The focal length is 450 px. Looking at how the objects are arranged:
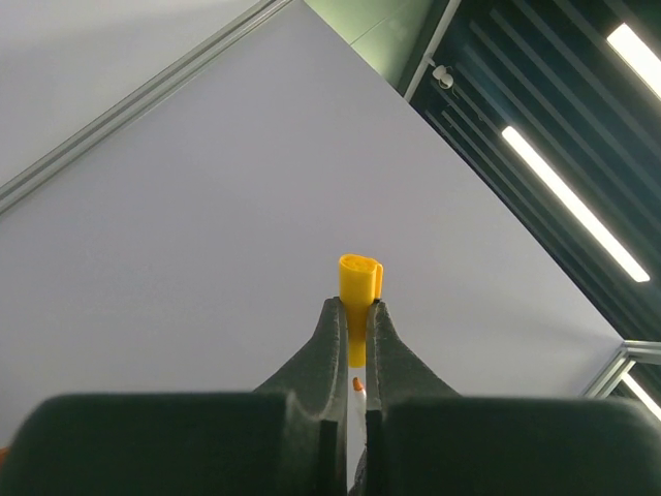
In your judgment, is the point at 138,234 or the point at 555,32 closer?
the point at 138,234

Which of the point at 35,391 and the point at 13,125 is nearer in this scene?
the point at 13,125

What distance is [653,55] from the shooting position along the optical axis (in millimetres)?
1576

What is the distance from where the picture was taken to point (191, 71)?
914 mm

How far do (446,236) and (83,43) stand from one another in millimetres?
704

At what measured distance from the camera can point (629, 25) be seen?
1.605 meters

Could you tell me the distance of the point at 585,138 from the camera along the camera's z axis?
2.203 metres

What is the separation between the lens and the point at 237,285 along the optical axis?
2.814 ft

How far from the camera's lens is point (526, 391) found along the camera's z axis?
0.852m

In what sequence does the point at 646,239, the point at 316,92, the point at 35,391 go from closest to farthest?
the point at 35,391
the point at 316,92
the point at 646,239

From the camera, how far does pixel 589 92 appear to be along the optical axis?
2096 millimetres

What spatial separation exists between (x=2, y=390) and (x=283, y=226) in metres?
0.552

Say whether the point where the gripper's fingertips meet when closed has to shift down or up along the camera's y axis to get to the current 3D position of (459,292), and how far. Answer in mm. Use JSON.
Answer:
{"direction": "down", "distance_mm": 70}

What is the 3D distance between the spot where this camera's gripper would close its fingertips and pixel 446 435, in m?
0.118

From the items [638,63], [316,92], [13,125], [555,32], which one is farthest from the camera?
[555,32]

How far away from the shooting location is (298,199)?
0.890 meters

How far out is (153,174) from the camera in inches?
34.75

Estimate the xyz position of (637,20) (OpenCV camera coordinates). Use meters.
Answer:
(1.197, -0.888, 1.624)

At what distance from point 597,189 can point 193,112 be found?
7.585ft

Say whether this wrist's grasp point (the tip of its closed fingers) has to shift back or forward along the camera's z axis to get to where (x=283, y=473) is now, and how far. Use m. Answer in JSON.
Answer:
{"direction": "back", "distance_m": 0.114}

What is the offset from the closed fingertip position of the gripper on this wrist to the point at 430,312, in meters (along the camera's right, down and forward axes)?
(0.188, 0.108, 0.717)

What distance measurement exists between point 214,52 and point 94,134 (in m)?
0.280

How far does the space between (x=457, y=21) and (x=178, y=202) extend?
216.4cm

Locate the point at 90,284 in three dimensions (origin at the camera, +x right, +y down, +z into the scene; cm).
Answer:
(-43.3, 6.7, 83.9)

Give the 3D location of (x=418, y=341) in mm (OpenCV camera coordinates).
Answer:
(175, 183, 858)

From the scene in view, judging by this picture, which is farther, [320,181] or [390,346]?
[320,181]

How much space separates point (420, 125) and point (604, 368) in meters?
0.633
